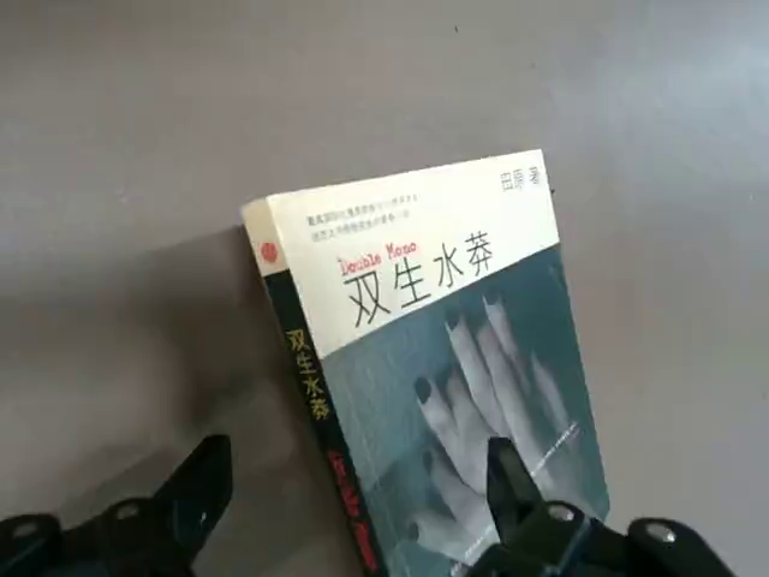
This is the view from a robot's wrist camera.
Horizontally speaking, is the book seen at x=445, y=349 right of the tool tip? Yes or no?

Yes

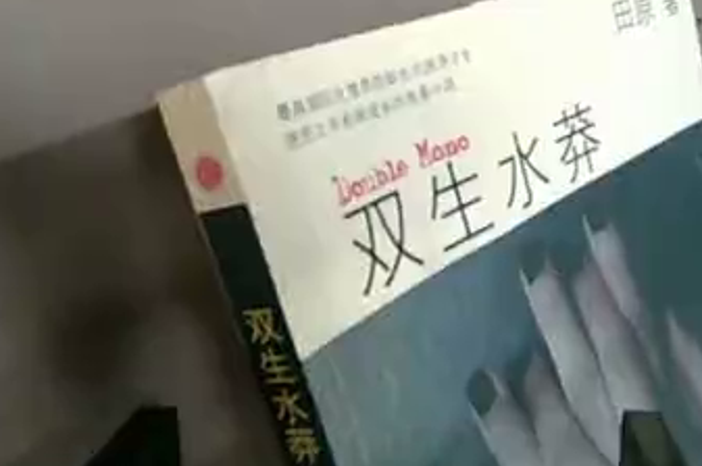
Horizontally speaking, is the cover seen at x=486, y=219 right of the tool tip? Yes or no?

Yes

